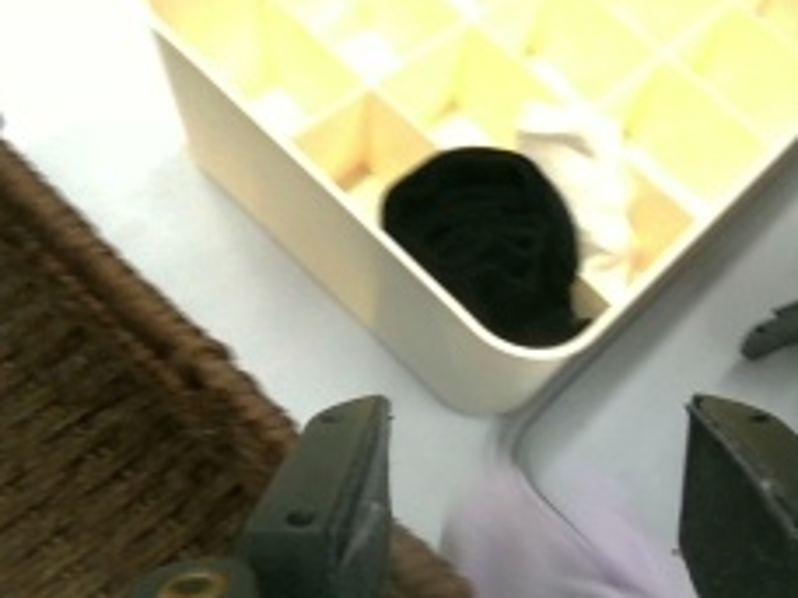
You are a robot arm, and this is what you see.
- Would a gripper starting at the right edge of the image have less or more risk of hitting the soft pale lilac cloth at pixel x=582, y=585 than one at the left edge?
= more
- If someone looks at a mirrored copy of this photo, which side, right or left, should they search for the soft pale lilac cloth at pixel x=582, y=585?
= left
